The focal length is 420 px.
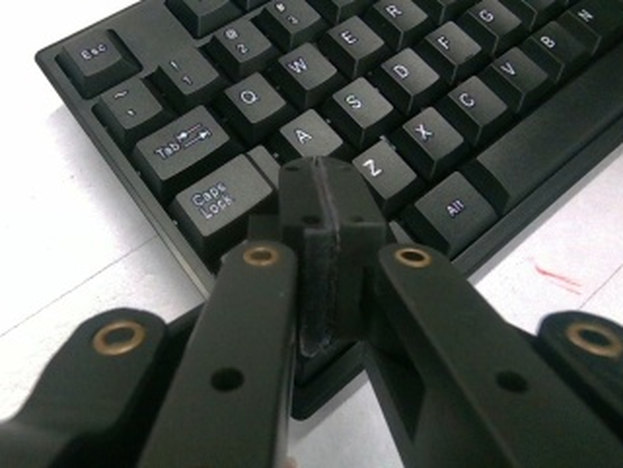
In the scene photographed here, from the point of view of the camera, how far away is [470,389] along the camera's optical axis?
4.8 cm

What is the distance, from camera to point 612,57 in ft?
0.458

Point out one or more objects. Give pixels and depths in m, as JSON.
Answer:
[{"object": "keyboard", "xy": [415, 108], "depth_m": 0.125}]

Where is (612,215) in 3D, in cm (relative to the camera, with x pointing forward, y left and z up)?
(13.8, -9.4, 0.6)

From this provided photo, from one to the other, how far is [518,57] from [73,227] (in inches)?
5.65

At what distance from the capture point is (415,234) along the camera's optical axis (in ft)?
0.371

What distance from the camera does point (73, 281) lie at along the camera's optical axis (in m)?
0.113

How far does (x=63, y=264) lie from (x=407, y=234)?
0.313 feet

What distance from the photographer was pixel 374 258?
0.080 meters

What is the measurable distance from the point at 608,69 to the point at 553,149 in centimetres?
3.9

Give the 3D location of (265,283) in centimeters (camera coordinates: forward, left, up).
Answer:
(6.7, 0.7, -0.8)

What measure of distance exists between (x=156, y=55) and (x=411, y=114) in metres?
0.077

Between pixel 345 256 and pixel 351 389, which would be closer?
pixel 345 256

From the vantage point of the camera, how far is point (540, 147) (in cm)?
12.4

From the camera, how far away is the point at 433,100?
12.8 centimetres

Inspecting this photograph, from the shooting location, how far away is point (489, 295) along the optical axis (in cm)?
12.4

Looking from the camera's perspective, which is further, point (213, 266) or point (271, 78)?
point (271, 78)

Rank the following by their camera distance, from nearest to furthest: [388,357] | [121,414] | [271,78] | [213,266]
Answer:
[121,414]
[388,357]
[213,266]
[271,78]
